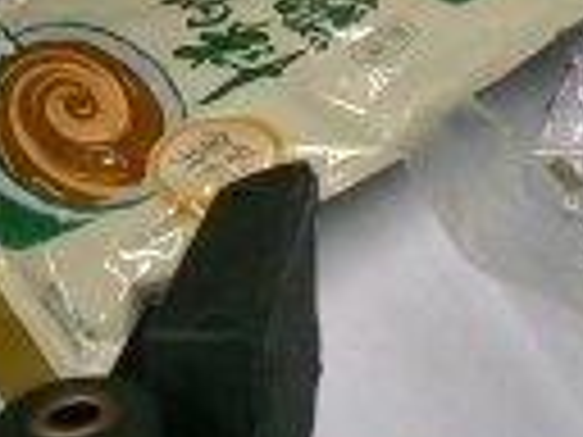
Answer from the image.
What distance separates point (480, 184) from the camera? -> I'd say 220 mm.
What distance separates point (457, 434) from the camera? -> I'd say 192 mm.
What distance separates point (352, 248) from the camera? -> I'd say 220 mm.
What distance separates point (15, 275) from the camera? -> I'd say 223 mm.
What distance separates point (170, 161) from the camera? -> I'd say 231 mm.
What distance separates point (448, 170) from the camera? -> I'd say 223 mm.
